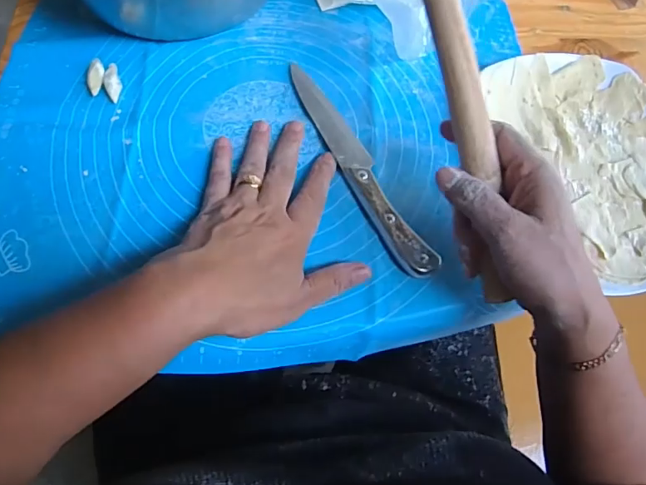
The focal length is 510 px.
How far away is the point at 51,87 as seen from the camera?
389mm

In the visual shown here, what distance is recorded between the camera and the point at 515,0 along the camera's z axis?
1.609ft

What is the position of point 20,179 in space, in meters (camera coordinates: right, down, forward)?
(-0.241, -0.044, 0.356)

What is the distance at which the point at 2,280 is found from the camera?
1.067ft

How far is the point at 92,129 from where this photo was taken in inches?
14.86

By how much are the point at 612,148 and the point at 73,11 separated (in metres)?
0.539

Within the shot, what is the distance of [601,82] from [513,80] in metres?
0.109

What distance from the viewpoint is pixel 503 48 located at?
1.511ft

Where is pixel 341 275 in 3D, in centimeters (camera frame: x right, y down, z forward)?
(1.2, 2.2, 33.9)

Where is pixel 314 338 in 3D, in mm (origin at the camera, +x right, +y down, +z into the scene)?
(-5, 65, 344)

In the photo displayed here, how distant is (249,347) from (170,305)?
78 mm

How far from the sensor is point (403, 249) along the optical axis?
0.357 metres

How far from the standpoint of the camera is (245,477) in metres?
0.275

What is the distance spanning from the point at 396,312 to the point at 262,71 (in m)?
0.231

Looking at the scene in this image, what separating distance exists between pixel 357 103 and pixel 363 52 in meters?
0.060

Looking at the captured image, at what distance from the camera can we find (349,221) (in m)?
0.372

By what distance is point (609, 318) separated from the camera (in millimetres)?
276
